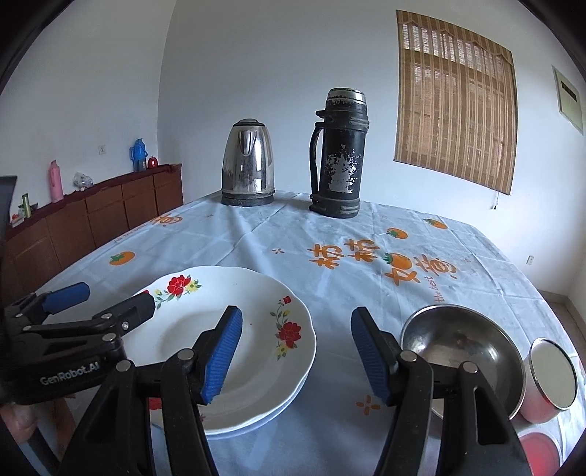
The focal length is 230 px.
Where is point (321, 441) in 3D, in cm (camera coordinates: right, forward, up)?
(1.8, 11.8, -13.6)

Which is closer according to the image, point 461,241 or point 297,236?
point 297,236

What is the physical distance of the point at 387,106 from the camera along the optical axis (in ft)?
4.487

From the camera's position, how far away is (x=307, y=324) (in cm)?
17.6

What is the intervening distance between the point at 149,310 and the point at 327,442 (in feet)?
0.517

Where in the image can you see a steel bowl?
(482,338)

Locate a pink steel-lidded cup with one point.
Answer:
(549, 381)

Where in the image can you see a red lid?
(538, 446)

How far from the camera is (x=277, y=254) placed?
1.201 feet

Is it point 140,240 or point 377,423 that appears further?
point 140,240

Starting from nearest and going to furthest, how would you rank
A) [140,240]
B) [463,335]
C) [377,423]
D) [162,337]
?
[377,423] < [463,335] < [162,337] < [140,240]

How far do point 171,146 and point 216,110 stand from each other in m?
0.750

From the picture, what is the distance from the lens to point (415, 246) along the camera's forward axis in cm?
43.0

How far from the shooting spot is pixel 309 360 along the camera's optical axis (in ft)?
0.470

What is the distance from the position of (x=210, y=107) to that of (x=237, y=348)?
232.6cm

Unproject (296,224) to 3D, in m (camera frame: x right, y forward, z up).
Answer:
(0.002, 0.488, 0.060)

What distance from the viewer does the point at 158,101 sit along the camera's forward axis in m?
1.871

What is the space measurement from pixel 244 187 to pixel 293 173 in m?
1.353

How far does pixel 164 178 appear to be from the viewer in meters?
1.969

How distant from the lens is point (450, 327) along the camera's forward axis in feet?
0.533
